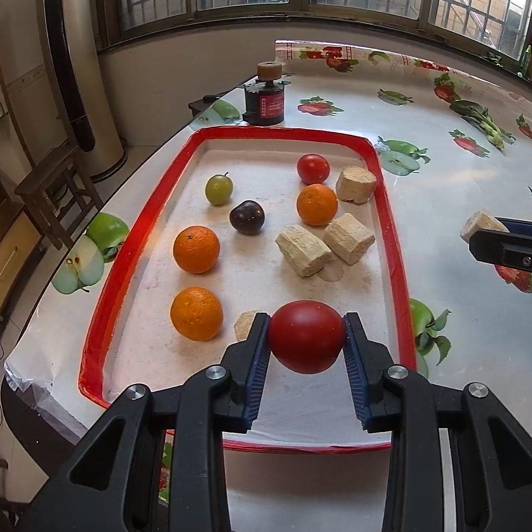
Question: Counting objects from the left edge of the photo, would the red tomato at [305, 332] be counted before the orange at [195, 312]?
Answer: No

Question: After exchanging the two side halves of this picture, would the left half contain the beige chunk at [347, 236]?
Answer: Yes

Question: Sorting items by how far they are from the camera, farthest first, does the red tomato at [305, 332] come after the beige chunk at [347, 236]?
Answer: Yes

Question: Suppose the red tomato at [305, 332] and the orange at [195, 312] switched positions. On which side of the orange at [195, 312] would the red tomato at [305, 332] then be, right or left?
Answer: Left

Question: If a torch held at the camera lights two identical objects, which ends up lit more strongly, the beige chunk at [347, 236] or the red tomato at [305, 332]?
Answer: The red tomato

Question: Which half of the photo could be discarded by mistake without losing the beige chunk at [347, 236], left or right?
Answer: Left

